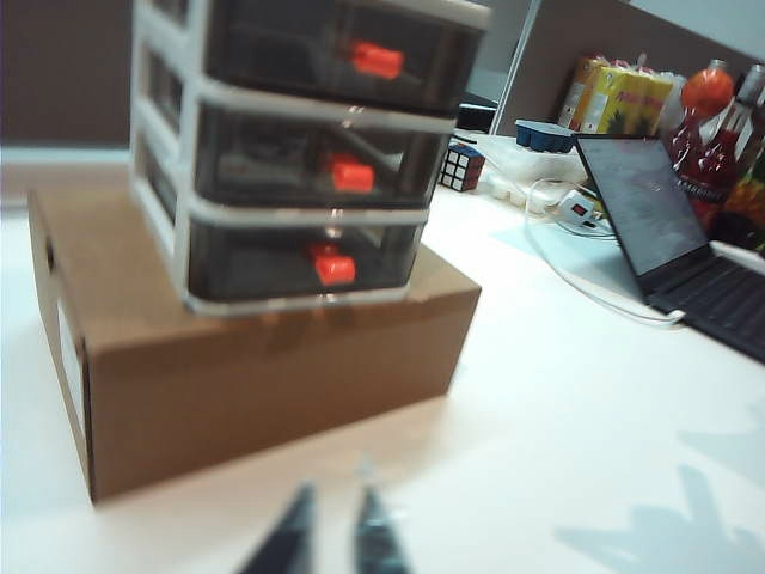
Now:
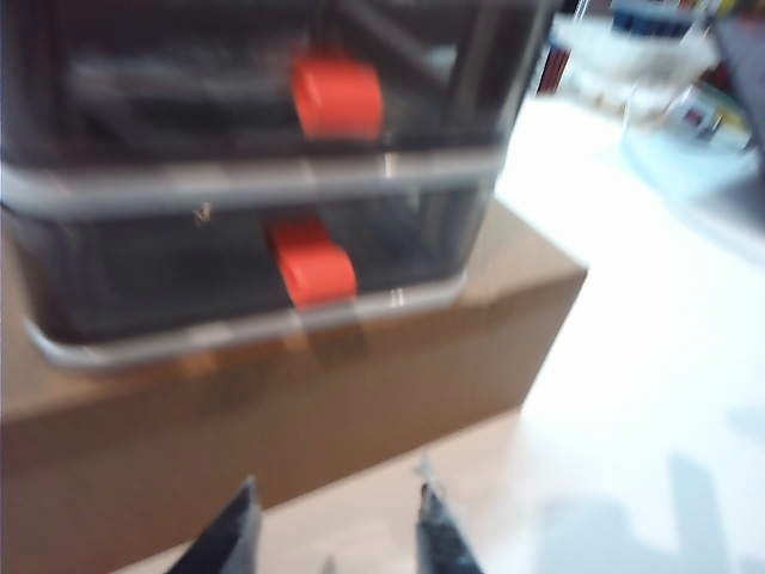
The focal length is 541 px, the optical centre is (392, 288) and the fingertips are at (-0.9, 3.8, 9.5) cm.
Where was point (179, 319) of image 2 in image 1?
[263, 294]
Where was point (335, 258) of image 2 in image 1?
[345, 261]
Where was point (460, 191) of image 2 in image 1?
[405, 234]
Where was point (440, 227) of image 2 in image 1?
[395, 253]
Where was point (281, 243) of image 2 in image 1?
[317, 253]
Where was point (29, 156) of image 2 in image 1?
[209, 191]
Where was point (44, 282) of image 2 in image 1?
[200, 262]
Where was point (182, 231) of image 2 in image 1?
[266, 246]
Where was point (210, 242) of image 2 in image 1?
[282, 251]
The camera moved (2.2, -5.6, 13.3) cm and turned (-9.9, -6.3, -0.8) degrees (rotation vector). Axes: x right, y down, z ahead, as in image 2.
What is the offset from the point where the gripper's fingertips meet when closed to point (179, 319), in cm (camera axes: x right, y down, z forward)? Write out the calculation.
Match in image 1: (263, 294)
Lens distortion: small
Corrected for the turn = (263, 294) rotated by (9.9, 6.3, 0.8) degrees = (324, 199)
Disparity in x = 324 - 179 = 145 px
Pixels from centre = 324 - 392 = -68 px
Depth = (focal length × move right - pixels from centre × move ahead) / disparity = (541 × 2.2 - (-68) × 13.3) / 145 = (1190.2 - (-904.4)) / 145 = 2094.6 / 145 = 14.4 cm
Right of the camera = (x - centre x) × depth / focal length = (179 - 392) × 14.4 / 541 = -5.7 cm
Down from the camera = (y - centre y) × depth / focal length = (319 - 288) × 14.4 / 541 = 0.8 cm
From the fingertips = (right, down, depth) - fingertips = (-5.7, 0.8, 14.4) - (-0.9, 3.8, 9.5) = (-4.8, -3.0, 4.9) cm
Between the fingers? no
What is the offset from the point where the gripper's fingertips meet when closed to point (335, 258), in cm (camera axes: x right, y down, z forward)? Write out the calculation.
Match in image 1: (345, 261)
Lens distortion: small
Corrected for the turn = (345, 261) rotated by (9.9, 6.3, 0.8) degrees = (405, 165)
Disparity in y = 165 - 258 = -93 px
Pixels from centre = 165 - 288 = -123 px
Depth = (focal length × move down - pixels from centre × move ahead) / disparity = (541 × (-5.6) - (-123) × 13.3) / (-93) = (-3029.6 - (-1635.9)) / (-93) = -1393.7 / (-93) = 15.0 cm
Right of the camera = (x - centre x) × depth / focal length = (335 - 392) × 15.0 / 541 = -1.6 cm
Down from the camera = (y - centre y) × depth / focal length = (258 - 288) × 15.0 / 541 = -0.8 cm
From the fingertips = (right, down, depth) - fingertips = (-1.6, -0.8, 15.0) - (-0.9, 3.8, 9.5) = (-0.7, -4.6, 5.5) cm
Between the fingers? no
